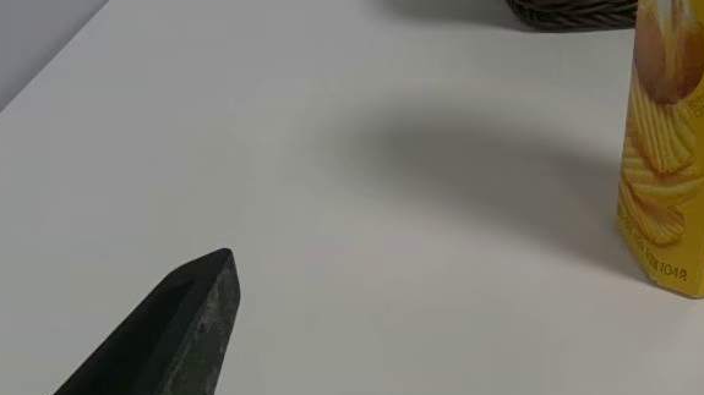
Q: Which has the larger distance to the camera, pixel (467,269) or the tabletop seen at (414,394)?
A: pixel (467,269)
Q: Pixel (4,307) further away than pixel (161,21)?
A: No
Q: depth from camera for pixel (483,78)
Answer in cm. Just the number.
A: 41.4
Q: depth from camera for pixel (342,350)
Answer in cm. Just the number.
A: 26.3
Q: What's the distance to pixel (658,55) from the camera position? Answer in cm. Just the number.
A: 24.0
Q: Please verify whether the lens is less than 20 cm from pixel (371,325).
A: No
